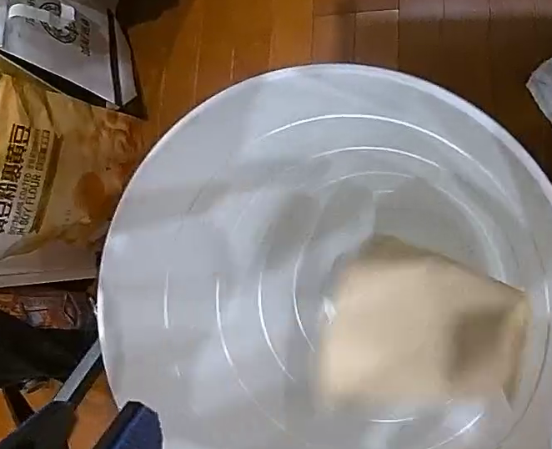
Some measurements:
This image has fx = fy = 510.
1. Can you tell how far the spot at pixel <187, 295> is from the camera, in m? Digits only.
0.352
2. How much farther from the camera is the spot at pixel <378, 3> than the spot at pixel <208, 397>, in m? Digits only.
0.411
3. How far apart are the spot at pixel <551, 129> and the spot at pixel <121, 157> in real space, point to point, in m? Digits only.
0.664
